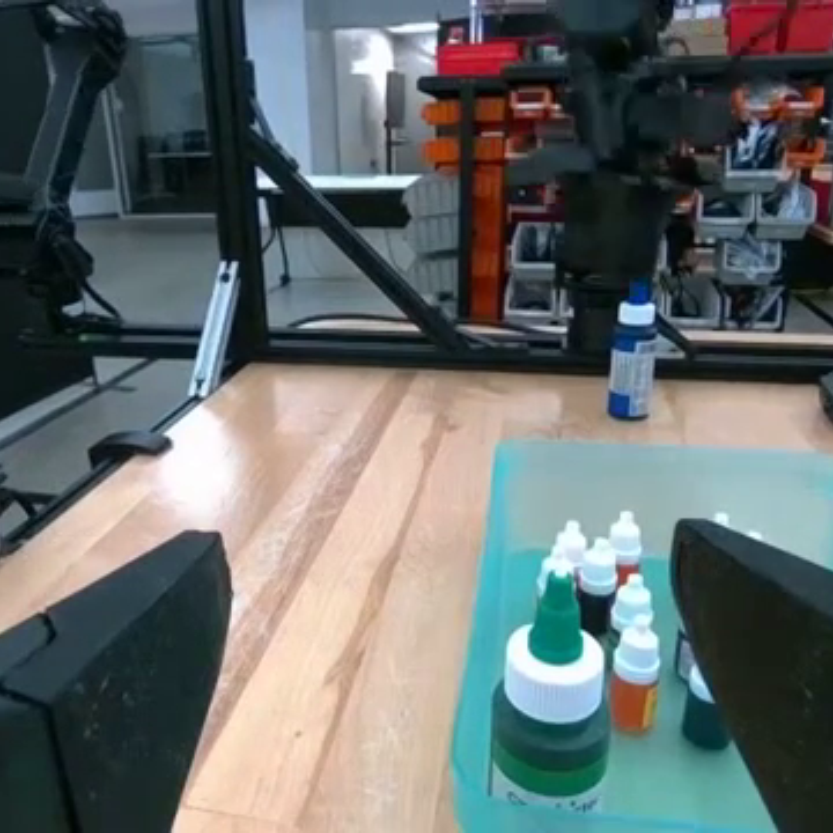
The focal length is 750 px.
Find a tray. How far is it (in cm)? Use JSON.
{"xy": [799, 496], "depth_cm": 38.8}
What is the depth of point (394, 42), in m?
4.161
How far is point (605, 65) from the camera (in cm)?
51.9
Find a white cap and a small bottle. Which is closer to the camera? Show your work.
White cap: at (556, 693), depth ≈ 20.8 cm
Small bottle: at (639, 655), depth ≈ 29.1 cm
Comparison: 20.8 < 29.1
Closer: white cap
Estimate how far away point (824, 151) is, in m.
1.928
